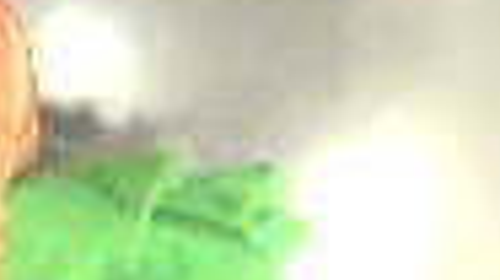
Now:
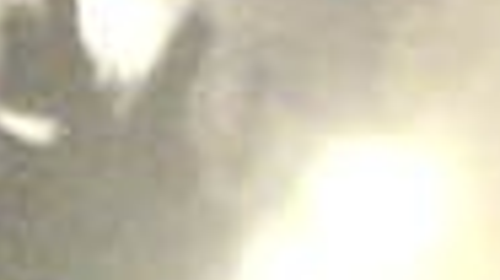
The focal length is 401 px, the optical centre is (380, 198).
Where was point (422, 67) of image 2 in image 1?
[379, 78]
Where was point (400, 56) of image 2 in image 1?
[357, 72]
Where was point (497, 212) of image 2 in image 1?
[475, 201]
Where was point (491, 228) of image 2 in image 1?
[472, 217]
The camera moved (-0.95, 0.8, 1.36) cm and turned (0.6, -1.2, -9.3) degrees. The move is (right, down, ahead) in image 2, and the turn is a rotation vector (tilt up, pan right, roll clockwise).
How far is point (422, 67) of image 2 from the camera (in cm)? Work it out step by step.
Same point in image 1: (379, 78)
Lens distortion: small
Corrected for the turn = (379, 78) rotated by (-0.6, 1.2, 9.3) degrees = (406, 85)
Shift in y = 85 - 67 = 18 px
Pixels from centre = 85 - 198 = -113 px
Depth = (focal length · move down - pixels from centre · move ahead) / shift = (401 · 0.8 - (-113) · 1.36) / 18 = (320.8 - (-153.68)) / 18 = 474.48 / 18 = 26.4 cm
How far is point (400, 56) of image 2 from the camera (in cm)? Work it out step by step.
Same point in image 1: (357, 72)
Lens distortion: small
Corrected for the turn = (357, 72) rotated by (-0.6, 1.2, 9.3) degrees = (386, 75)
Shift in y = 75 - 56 = 19 px
Pixels from centre = 75 - 198 = -123 px
Depth = (focal length · move down - pixels from centre · move ahead) / shift = (401 · 0.8 - (-123) · 1.36) / 19 = (320.8 - (-167.28)) / 19 = 488.08 / 19 = 25.7 cm
